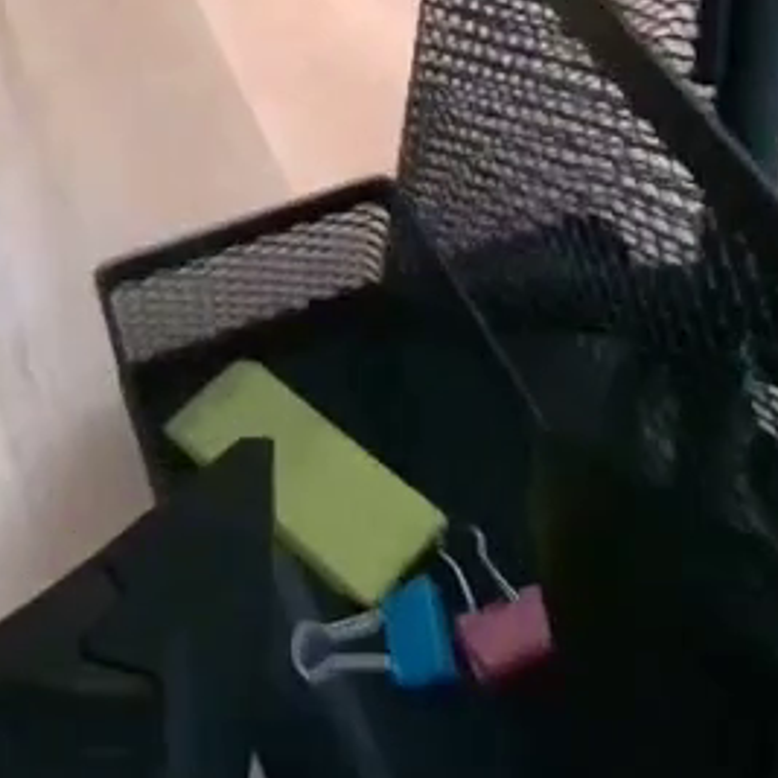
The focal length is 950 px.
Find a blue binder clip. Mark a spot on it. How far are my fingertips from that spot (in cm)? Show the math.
Where the fingertips would meet: at (421, 473), depth ~ 10.9 cm
Blue binder clip: at (415, 622), depth ~ 15.1 cm
Forward = object depth - fingertip depth = 15.1 - 10.9 = 4.2 cm
Right of the fingertips ~ 0.3 cm
Down from the fingertips ~ 3.1 cm
Straight-line distance = sqrt(forward**2 + right**2 + down**2) = sqrt(4.2**2 + 0.3**2 + 3.1**2) = 5.2 cm
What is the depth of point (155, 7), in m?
0.240
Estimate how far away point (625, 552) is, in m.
0.081
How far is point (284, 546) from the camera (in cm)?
15.9
